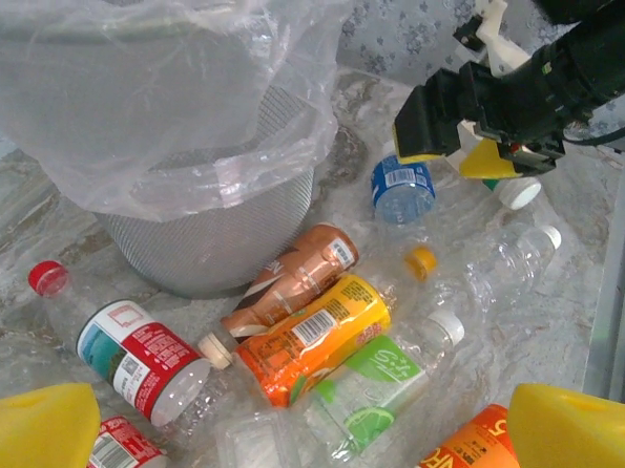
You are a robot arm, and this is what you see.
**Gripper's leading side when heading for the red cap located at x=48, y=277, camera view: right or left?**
left

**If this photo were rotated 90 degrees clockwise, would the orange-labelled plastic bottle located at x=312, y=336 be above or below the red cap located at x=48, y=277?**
below

